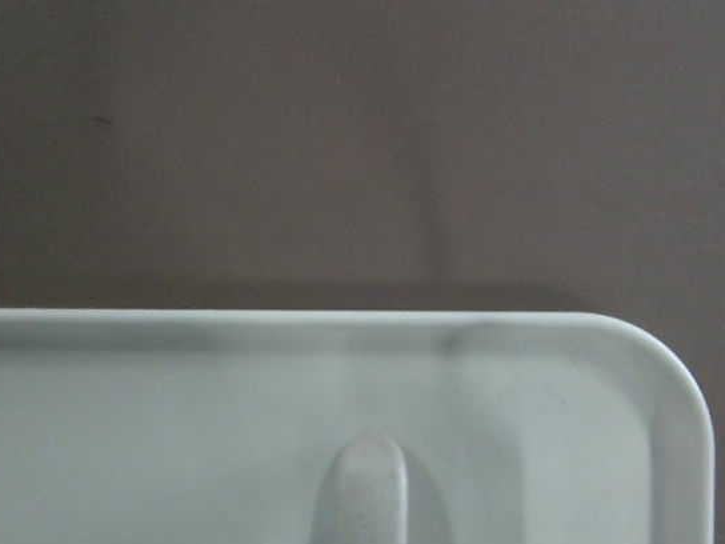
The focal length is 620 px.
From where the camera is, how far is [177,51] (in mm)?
165

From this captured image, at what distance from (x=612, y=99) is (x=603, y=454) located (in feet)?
0.307

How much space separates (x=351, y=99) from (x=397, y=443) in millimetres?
91

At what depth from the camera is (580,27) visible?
0.166 metres

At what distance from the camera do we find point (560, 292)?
0.538 feet

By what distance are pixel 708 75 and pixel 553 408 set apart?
99mm

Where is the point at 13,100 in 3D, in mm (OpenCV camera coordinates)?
(-92, -45, 164)

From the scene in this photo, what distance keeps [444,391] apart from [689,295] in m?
0.071

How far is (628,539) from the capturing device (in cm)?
15.9

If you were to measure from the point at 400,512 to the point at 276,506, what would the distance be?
0.104 feet

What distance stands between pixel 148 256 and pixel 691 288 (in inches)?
5.67

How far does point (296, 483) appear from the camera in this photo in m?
0.158

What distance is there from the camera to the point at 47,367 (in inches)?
6.24

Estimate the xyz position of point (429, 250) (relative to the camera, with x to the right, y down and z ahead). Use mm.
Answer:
(18, -6, 164)

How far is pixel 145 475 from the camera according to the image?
0.158m

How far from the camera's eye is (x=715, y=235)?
0.542ft

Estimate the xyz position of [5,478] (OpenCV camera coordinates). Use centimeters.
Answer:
(-9.1, 5.2, 15.7)

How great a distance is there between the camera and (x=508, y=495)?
15.9cm
